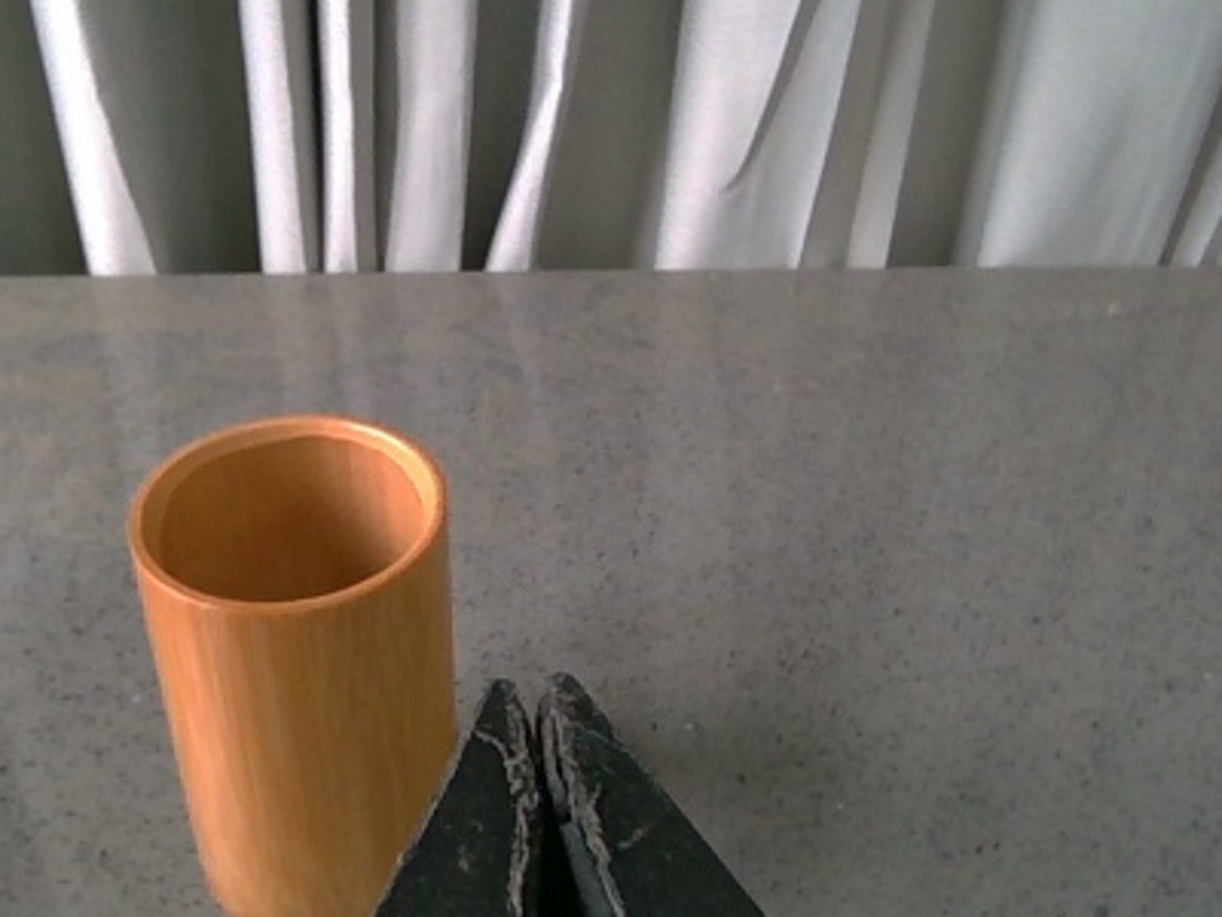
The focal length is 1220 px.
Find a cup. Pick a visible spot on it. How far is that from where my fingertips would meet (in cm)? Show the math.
Where the fingertips would meet: pixel (528, 711), depth ≈ 10.0 cm
Cup: pixel (288, 539), depth ≈ 35.3 cm
Forward = object depth - fingertip depth = 35.3 - 10.0 = 25.3 cm
Right of the fingertips ≈ -5.0 cm
Down from the fingertips ≈ 0.7 cm
Distance = sqrt(forward^2 + right^2 + down^2) = sqrt(25.3^2 + (-5.0)^2 + 0.7^2) = 25.8 cm
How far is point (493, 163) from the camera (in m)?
0.676
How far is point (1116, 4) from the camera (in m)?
0.599
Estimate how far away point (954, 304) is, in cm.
66.0
